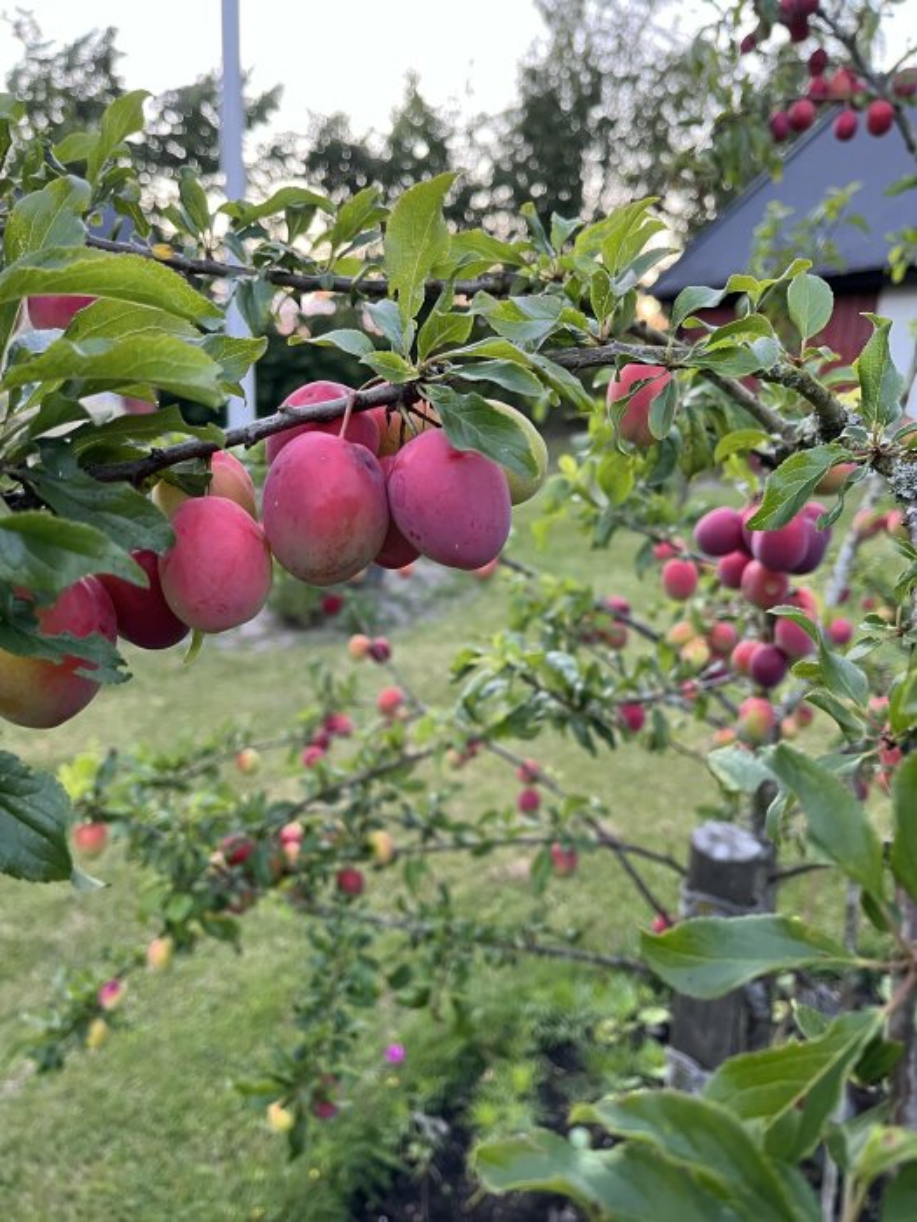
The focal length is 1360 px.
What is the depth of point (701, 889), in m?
1.016
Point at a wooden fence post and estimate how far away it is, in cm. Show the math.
Position in the image: (720, 894)
Edges: (696, 1090), (734, 824)
Span in pixels = √((734 - 696)² + (1090 - 824)²) = 269 px
Real span ≈ 19.8 cm
Distance = focal length · real span / span in pixels = 1360 · 19.8 / 269 = 100.1 cm
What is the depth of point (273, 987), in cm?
140.5
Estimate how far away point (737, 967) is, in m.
0.414
